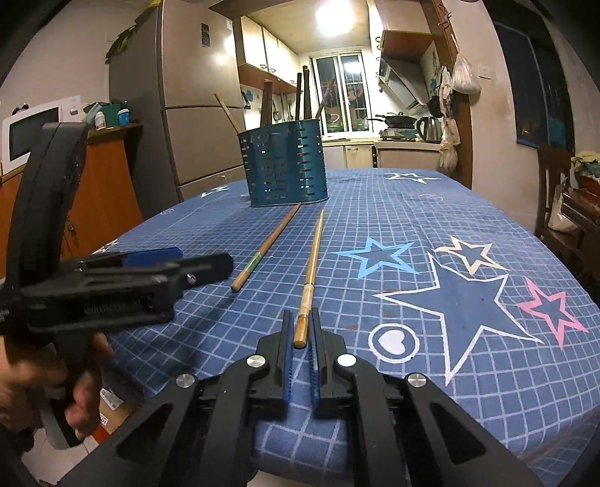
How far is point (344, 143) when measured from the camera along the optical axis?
2.67 m

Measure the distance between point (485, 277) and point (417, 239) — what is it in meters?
0.08

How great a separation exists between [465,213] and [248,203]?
0.38 meters

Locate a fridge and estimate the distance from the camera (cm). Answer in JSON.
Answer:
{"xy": [195, 112], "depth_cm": 81.5}

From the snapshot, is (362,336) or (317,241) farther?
(317,241)

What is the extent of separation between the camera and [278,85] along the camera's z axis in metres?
2.29

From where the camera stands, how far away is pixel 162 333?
136 millimetres

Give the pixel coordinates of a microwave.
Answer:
[30,131]

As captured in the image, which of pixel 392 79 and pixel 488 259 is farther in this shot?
pixel 392 79

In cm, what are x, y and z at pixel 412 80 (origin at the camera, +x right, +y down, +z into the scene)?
(100.7, -155.2, 142.3)

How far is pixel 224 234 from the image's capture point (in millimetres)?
302

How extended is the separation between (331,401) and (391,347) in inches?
2.18

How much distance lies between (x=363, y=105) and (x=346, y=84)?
1.411 ft

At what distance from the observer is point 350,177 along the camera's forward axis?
0.56m

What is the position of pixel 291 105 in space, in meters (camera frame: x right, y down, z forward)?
(-0.113, -2.225, 2.907)

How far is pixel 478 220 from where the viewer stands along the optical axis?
0.23 metres

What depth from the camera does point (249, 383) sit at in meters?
0.07

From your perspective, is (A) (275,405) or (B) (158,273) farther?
(B) (158,273)

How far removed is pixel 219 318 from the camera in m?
0.15

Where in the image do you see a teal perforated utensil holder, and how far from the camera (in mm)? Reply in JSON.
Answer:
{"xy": [284, 169], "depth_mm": 356}
